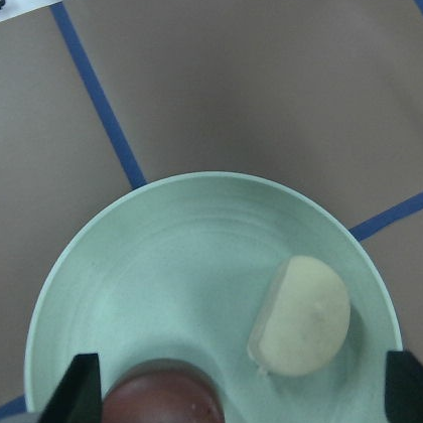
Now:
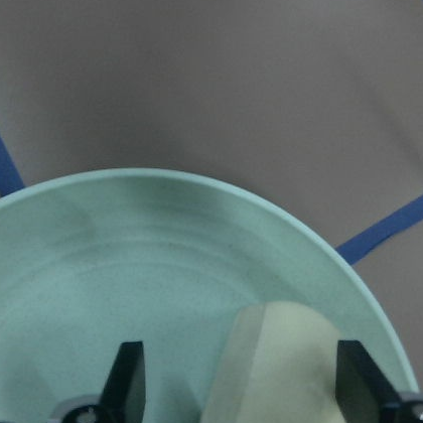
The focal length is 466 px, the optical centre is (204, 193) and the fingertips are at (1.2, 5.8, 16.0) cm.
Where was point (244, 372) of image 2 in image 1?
[278, 298]
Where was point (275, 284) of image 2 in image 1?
[304, 249]
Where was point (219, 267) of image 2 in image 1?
[268, 236]
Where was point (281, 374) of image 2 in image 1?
[301, 299]
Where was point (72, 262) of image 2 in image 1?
[175, 229]
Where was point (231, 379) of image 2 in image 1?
[268, 302]
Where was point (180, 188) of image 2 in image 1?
[244, 185]
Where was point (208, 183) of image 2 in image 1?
[264, 182]
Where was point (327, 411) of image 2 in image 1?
[326, 322]
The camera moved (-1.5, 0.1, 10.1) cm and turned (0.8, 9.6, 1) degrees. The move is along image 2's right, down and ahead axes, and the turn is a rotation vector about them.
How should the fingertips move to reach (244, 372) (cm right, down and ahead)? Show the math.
Same point in image 1: (278, 298)
Lens distortion: small
With the camera's turn undone = (278, 298) rotated by (-0.8, -9.6, -1) degrees = (201, 303)
Parallax in y = 303 - 372 = -69 px
Pixels from centre = 303 - 193 = 110 px
Depth = (focal length * move down - pixels from centre * move ahead) / parallax = (466 * 0.1 - 110 * 10.1) / (-69) = (46.6 - 1111) / (-69) = -1064.4 / (-69) = 15.4 cm
Right of the camera = (x - centre x) * depth / focal length = (244 - 204) * 15.4 / 466 = 1.3 cm
Down from the camera = (y - centre y) * depth / focal length = (372 - 193) * 15.4 / 466 = 5.9 cm
From the fingertips = (right, down, depth) - fingertips = (1.3, 5.9, 15.4) - (1.2, 5.8, 16.0) = (0.1, 0.1, -0.6) cm
Between the fingers? yes
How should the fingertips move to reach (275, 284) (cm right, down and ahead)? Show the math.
Same point in image 1: (304, 249)
Lens distortion: small
With the camera's turn undone = (304, 249) rotated by (-0.8, -9.6, -1) degrees = (226, 253)
Parallax in x = 226 - 275 = -49 px
Pixels from centre = 226 - 204 = 22 px
Depth = (focal length * move right - pixels from centre * move ahead) / parallax = (466 * (-1.5) - 22 * 10.1) / (-49) = (-699 - 222.2) / (-49) = -921.2 / (-49) = 18.8 cm
Right of the camera = (x - centre x) * depth / focal length = (275 - 204) * 18.8 / 466 = 2.9 cm
Down from the camera = (y - centre y) * depth / focal length = (284 - 193) * 18.8 / 466 = 3.7 cm
From the fingertips = (right, down, depth) - fingertips = (2.9, 3.7, 18.8) - (1.2, 5.8, 16.0) = (1.7, -2.1, 2.8) cm
Between the fingers? no
